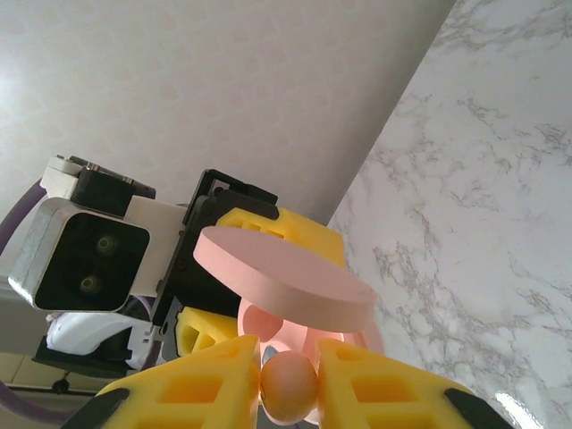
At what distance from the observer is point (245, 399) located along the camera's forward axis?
6.9 centimetres

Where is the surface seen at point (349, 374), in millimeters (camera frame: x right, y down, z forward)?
(12, 31, 69)

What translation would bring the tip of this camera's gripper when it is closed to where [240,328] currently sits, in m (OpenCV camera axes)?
(-0.018, 0.007, 0.041)

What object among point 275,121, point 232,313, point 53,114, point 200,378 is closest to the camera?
point 200,378

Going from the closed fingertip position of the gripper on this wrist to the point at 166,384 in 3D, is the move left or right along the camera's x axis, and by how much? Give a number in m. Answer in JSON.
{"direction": "left", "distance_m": 0.023}

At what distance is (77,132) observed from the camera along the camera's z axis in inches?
22.95

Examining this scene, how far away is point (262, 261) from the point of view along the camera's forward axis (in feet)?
0.29

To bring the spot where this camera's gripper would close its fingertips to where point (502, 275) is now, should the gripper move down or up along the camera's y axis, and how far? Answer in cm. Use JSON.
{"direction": "down", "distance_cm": 2.9}

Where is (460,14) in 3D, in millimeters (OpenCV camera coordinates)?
(286, -333, 573)

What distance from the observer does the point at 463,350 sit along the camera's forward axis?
0.40 meters

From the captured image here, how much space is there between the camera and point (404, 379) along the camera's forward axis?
0.224 feet

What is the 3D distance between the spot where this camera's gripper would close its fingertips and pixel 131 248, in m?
0.10

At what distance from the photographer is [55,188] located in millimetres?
158

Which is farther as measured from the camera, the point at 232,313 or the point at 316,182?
the point at 316,182

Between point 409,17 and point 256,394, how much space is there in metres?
0.74

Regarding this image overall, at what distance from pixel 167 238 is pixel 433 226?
411mm

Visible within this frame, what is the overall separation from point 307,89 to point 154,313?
574 mm

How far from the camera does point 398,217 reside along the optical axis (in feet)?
1.85

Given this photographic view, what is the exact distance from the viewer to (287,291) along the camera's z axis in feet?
0.26

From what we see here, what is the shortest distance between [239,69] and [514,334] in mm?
552

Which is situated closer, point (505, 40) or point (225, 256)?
point (225, 256)

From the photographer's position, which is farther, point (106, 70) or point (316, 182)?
point (316, 182)

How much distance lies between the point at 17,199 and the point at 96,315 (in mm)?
344

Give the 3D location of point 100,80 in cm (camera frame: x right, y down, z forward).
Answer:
(-29.6, -21.7, 55.8)

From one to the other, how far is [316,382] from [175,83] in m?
0.60

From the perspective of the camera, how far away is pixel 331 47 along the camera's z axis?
2.093ft

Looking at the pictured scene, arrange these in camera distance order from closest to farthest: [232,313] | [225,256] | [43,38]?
[225,256]
[232,313]
[43,38]
